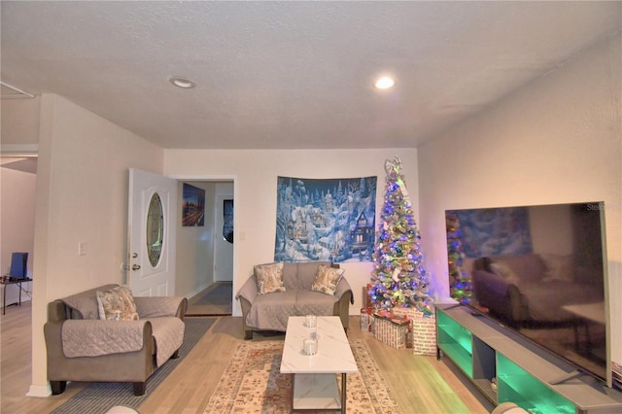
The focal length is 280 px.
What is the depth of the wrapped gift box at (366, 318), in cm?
366.2
